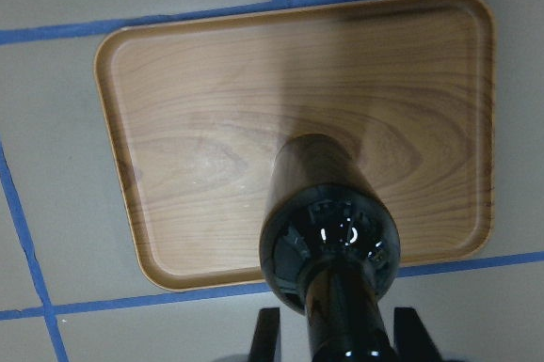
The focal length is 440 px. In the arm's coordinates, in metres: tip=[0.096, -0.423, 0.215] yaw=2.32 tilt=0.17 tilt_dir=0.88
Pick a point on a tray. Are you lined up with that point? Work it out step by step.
Tray: at (390, 76)
Where the gripper would land: (335, 333)
Error right in the picture: about 0.064 m
Error up in the picture: about 0.082 m
Picture right, in the arm's axes = (cos(yaw), sin(yaw)) = (cos(2.32), sin(2.32)) = (-0.681, 0.732)
Picture up, in the arm's axes = (-sin(yaw), cos(yaw)) = (-0.732, -0.681)
Move = error right * picture right + error up * picture up = 0.064 * (-0.681, 0.732) + 0.082 * (-0.732, -0.681) = (-0.104, -0.009) m
New position = tip + move = (0.096, -0.423) + (-0.104, -0.009) = (-0.008, -0.432) m
Distance to move = sqrt((-0.104)^2 + (-0.009)^2) = 0.104 m
Lined up (within 0.02 m)? 0.104 >= 0.02, so no
